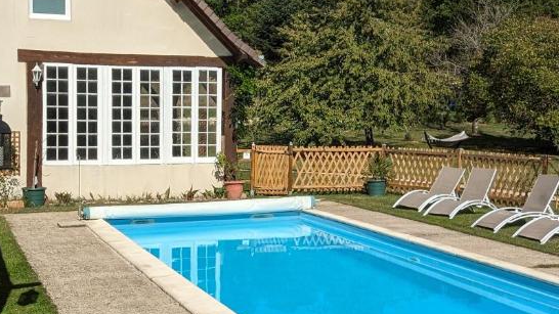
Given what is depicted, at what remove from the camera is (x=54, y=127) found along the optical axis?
15.6m

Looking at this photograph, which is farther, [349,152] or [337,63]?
[337,63]

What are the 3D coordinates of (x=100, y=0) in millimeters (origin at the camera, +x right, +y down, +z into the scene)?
(-4182, -3665, 15964)

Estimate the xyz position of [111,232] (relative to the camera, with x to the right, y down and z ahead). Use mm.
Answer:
(-2995, 1345, 12237)

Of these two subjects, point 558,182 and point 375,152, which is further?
point 375,152

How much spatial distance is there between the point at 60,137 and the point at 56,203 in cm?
151

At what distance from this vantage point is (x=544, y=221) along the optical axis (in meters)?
12.8

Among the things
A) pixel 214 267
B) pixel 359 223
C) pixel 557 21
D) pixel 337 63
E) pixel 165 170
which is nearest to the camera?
pixel 214 267

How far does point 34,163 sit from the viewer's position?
605 inches

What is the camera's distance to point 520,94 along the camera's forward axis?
105 feet

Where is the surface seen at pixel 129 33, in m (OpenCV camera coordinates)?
(-3.56, -2.94, 16.25)

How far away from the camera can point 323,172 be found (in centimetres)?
1906

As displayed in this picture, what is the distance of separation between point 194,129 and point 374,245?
6.04m

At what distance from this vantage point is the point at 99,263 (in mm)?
10030

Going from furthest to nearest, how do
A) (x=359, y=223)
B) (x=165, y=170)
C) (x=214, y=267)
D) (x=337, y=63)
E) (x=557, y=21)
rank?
(x=557, y=21) > (x=337, y=63) > (x=165, y=170) > (x=359, y=223) > (x=214, y=267)

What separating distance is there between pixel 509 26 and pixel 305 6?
17.6 m

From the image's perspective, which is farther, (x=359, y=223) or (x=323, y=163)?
(x=323, y=163)

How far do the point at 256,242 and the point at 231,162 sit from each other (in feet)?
12.9

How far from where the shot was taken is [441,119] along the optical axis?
48136 millimetres

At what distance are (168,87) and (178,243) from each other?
4.58 m

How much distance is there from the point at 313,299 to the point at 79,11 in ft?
30.7

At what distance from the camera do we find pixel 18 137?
15257 millimetres

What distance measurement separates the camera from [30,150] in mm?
15369
